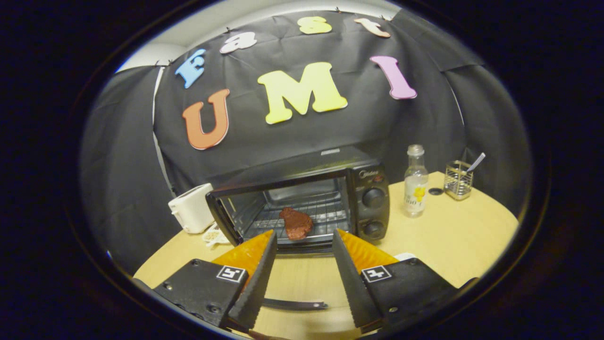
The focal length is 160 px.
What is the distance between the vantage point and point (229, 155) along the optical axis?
23.79 inches

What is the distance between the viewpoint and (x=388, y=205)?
0.233 metres

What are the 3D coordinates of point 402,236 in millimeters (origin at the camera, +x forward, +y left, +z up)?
(261, -225, -162)

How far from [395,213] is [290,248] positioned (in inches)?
11.82

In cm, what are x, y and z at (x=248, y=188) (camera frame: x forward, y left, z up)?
(25.9, 9.8, -3.0)

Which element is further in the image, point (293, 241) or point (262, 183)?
point (293, 241)

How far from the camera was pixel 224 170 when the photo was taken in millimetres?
618

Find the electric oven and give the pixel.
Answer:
(302, 203)

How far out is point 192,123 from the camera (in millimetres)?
564

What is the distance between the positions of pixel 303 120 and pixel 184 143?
61.3 centimetres

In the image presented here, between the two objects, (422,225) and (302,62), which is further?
(302,62)

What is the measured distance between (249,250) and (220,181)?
637mm

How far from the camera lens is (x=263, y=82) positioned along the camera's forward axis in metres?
0.556

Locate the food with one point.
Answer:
(296, 222)

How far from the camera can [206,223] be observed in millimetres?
545

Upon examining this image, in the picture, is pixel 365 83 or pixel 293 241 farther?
pixel 365 83

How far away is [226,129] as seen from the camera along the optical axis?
1.946 ft

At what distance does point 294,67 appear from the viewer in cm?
53.4

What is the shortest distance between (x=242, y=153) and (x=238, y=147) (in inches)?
1.54
